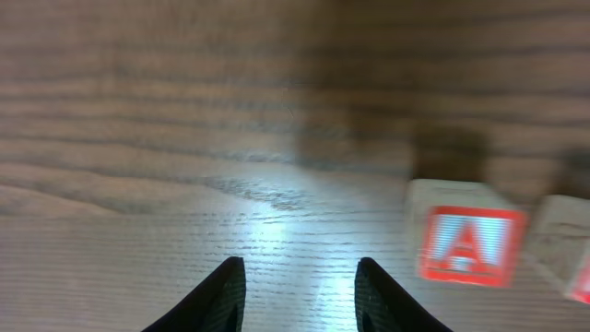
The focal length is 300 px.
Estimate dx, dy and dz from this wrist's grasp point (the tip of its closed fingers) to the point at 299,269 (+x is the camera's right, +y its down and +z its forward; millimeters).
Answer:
(2, 19, 56)

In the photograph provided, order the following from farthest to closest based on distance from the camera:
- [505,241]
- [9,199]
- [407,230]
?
[9,199], [407,230], [505,241]

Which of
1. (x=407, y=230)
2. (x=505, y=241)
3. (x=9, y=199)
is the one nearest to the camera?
(x=505, y=241)

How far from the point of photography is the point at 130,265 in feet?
0.545

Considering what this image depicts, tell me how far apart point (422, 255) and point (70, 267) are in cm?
19.2

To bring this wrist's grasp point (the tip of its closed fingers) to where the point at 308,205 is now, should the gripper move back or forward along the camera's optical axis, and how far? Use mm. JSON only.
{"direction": "forward", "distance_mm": 46}

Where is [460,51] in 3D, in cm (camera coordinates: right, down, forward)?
(6.4, -4.5, 11.6)

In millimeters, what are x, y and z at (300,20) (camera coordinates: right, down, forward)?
(1, -59, 122)

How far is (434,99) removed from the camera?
0.122m

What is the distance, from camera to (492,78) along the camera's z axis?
11.7cm

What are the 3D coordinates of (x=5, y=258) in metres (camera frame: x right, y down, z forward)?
(-0.175, 0.055, 0.178)

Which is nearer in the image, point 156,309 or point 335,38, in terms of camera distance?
point 335,38

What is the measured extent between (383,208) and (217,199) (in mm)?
80

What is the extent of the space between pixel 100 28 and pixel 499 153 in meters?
0.182

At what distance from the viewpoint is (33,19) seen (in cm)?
13.7

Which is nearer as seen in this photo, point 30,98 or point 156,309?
point 30,98

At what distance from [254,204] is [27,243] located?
142 mm

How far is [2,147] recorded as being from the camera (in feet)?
0.518

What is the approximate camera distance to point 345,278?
0.149 meters

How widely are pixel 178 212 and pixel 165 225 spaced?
1.1cm

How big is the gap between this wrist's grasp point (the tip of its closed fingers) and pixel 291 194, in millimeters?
51

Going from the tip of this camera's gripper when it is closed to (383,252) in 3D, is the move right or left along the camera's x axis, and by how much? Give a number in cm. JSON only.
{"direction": "right", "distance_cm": 4.2}

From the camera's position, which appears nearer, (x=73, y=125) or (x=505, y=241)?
(x=505, y=241)

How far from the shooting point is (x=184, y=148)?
0.143 meters

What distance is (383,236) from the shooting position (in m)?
0.140

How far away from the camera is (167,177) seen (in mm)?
149

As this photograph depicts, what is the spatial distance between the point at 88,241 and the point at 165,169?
0.068 meters
